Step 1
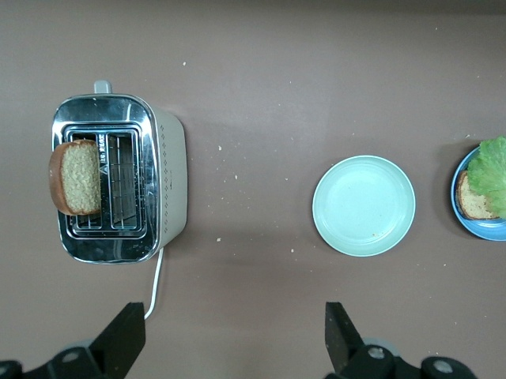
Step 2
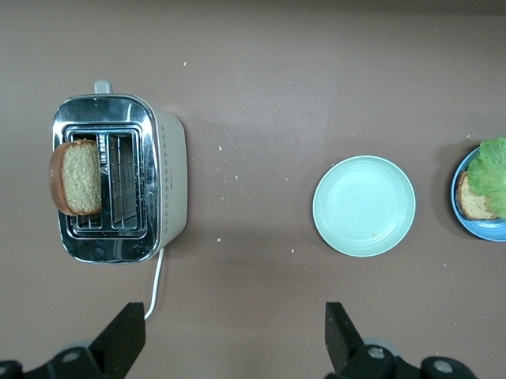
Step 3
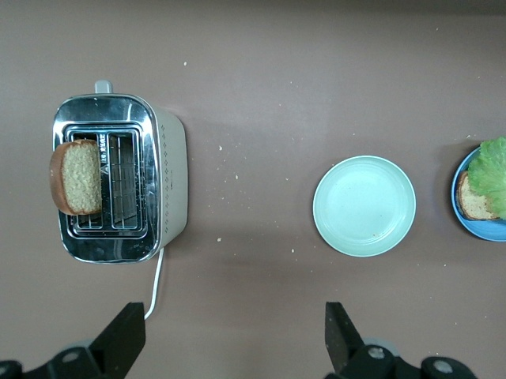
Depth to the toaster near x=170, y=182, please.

489 mm

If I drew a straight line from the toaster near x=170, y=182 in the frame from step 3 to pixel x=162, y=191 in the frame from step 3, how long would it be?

44 mm

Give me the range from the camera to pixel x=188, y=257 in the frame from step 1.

629 mm

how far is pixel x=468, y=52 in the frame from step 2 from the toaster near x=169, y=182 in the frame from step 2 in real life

598 mm

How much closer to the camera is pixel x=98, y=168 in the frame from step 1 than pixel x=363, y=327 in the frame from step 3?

194 mm

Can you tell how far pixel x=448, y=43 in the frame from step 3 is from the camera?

572 mm

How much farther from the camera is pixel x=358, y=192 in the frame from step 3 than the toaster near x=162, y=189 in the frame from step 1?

149 mm

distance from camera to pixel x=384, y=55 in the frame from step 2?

578 mm

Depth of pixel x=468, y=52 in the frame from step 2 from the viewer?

573 mm

